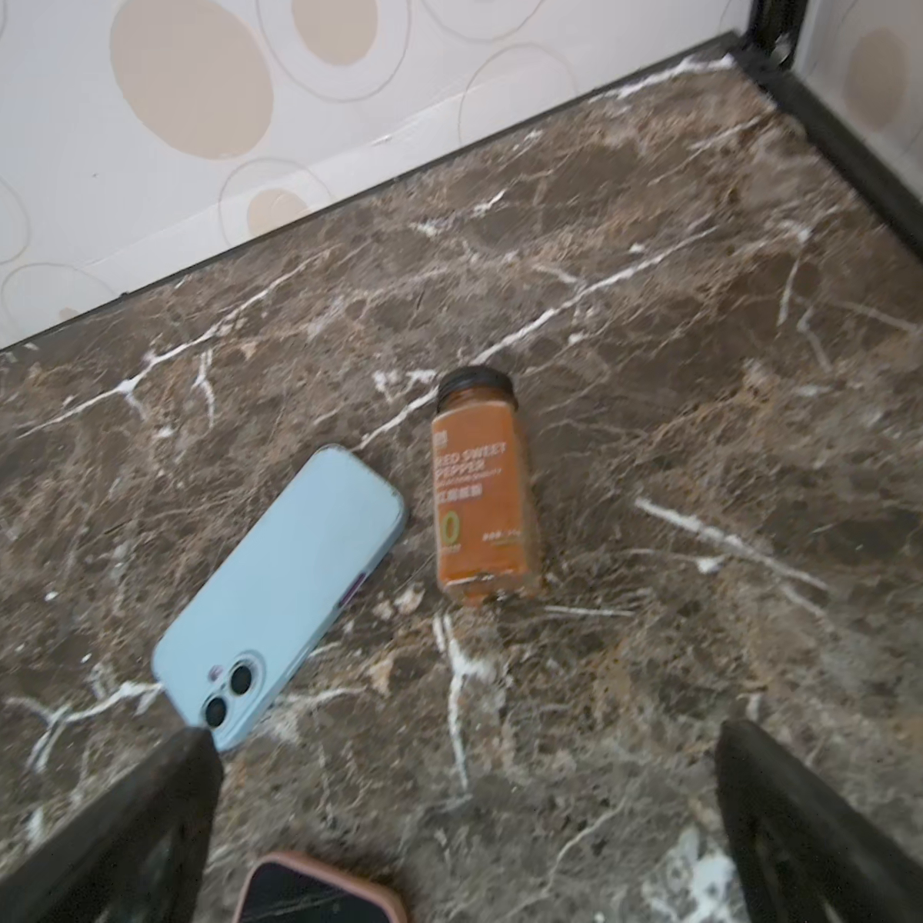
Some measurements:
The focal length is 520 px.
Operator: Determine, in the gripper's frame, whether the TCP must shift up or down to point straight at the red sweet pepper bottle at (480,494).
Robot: down
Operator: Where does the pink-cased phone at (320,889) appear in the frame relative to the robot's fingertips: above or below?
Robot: below
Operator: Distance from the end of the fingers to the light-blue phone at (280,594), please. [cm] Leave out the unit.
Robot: 20.6
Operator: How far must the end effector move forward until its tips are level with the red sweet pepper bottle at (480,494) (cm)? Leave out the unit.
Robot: 13.7
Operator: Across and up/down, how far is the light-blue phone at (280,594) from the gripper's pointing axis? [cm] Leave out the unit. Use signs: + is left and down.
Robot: [9.7, 9.7]
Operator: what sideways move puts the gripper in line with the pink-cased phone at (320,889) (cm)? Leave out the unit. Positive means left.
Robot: 5.9
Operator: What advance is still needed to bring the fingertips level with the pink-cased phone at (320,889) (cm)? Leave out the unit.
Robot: 5.3
